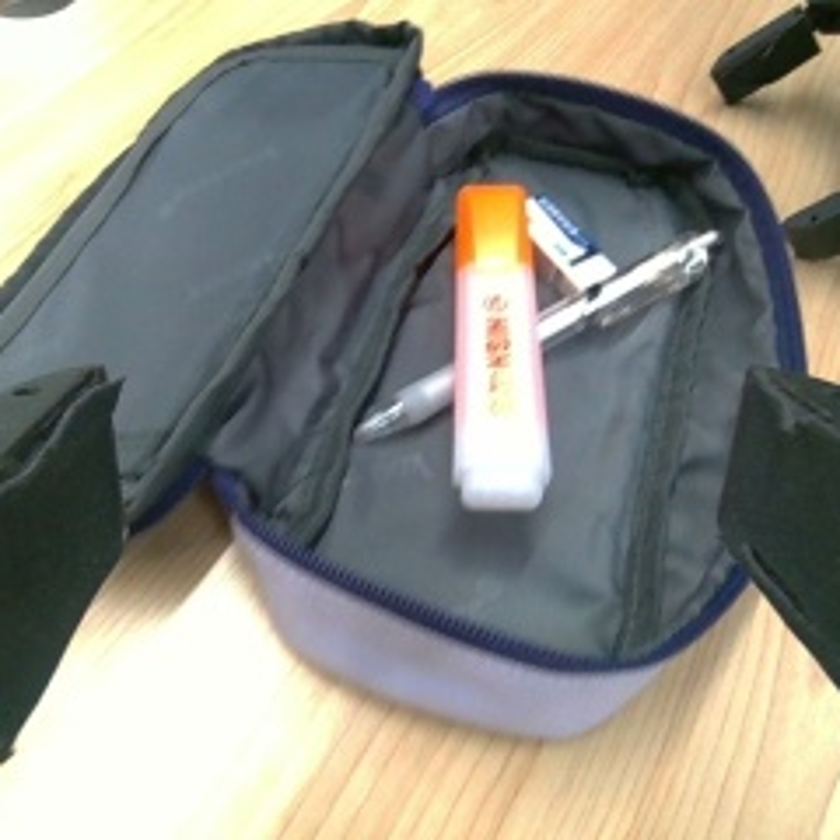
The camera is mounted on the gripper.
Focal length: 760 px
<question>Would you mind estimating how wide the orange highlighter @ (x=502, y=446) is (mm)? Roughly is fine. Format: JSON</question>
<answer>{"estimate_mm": 23}</answer>
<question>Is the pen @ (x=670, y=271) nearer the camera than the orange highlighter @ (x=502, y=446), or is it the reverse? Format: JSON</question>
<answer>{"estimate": "orange highlighter"}</answer>
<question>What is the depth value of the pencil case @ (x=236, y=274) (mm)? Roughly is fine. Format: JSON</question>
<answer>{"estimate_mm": 224}</answer>
